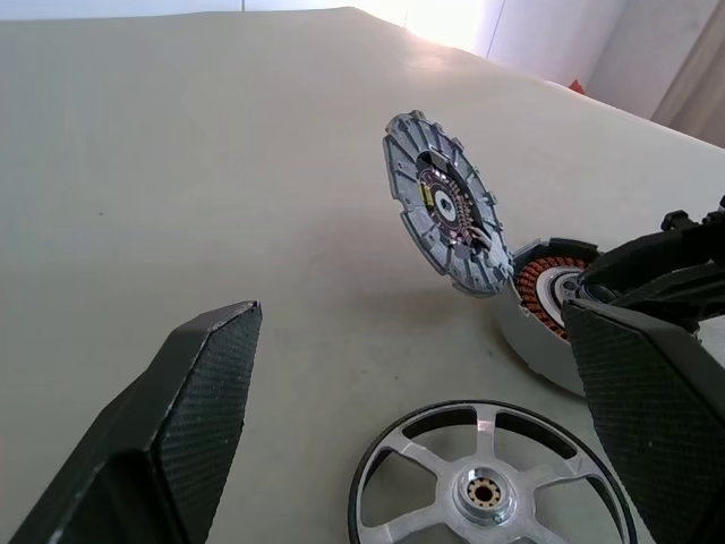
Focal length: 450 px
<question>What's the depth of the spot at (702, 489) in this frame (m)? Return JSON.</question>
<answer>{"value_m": 0.062}</answer>
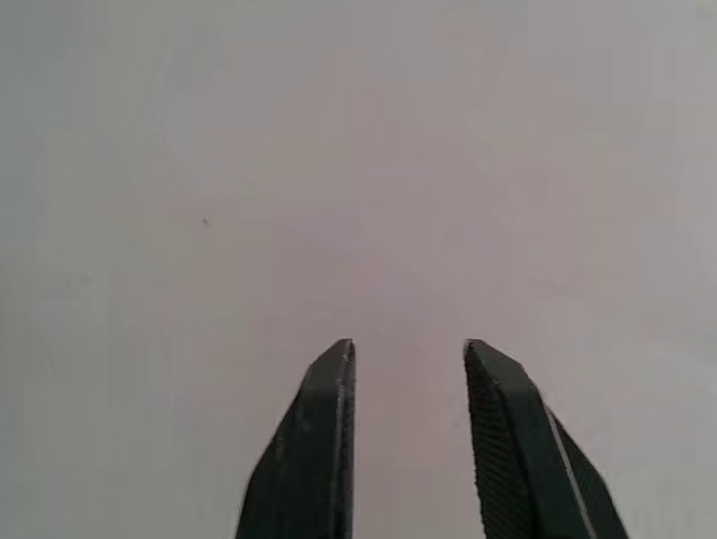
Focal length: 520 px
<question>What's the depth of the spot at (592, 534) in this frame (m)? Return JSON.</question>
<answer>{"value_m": 0.061}</answer>
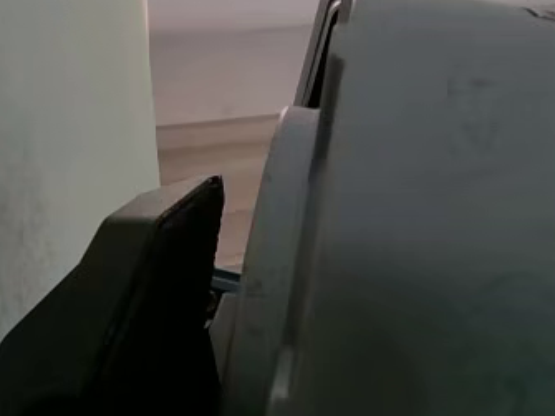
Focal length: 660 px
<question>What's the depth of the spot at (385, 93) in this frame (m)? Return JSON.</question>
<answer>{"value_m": 0.077}</answer>
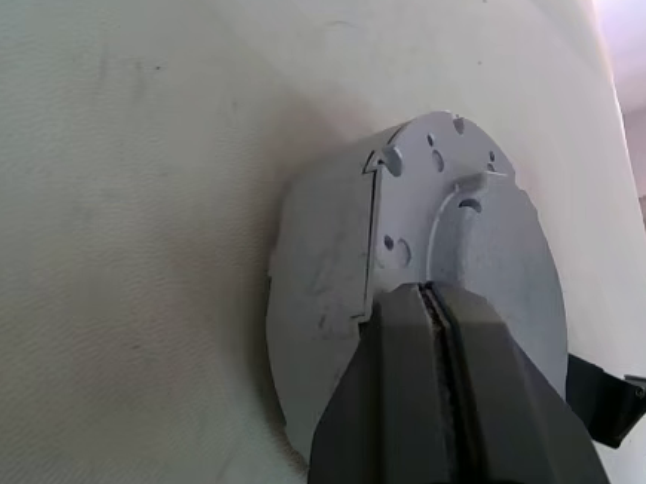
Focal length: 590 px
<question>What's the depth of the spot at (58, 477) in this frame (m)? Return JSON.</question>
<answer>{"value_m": 0.090}</answer>
